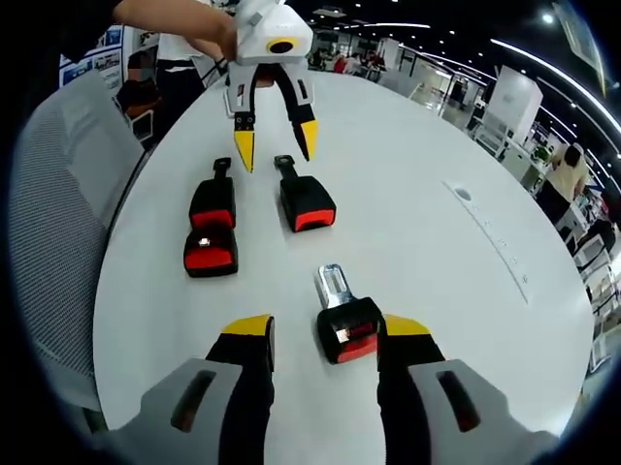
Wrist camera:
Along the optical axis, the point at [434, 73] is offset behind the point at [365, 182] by 322.6 cm.
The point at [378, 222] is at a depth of 25.6 cm.
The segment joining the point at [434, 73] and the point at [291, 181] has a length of 604.8 cm.
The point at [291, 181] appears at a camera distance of 23.8 cm.
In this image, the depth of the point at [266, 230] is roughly 22.2 cm.
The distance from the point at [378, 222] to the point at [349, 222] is 4.0 cm.
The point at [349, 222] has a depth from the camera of 24.8 cm.
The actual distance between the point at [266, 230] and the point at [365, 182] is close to 17.4 cm.
